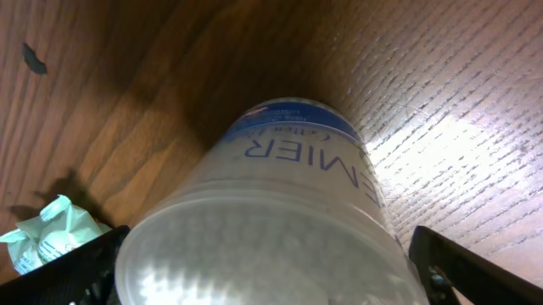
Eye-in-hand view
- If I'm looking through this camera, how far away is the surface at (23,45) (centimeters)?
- I'd say 14.0 centimeters.
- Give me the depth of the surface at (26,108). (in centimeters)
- About 15.7 centimeters.
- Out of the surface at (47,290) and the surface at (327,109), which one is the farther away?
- The surface at (327,109), it's more distant.
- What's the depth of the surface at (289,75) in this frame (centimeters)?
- I'd estimate 12.3 centimeters.
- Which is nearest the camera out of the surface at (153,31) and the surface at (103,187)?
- That would be the surface at (153,31).
